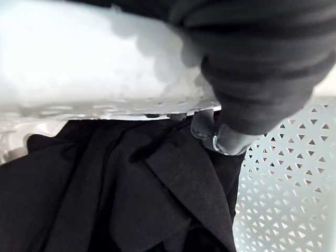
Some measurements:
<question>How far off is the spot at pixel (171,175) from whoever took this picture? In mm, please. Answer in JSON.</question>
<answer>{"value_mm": 114}</answer>
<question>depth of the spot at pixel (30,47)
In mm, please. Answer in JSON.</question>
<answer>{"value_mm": 49}</answer>
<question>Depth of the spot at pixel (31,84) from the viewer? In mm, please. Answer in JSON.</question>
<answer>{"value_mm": 57}</answer>
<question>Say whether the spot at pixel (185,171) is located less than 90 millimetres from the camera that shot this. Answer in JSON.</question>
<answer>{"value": false}</answer>
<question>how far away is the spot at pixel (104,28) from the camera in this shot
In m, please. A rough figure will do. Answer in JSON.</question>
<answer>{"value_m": 0.05}</answer>
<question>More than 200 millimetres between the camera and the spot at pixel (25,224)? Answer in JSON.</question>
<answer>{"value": false}</answer>
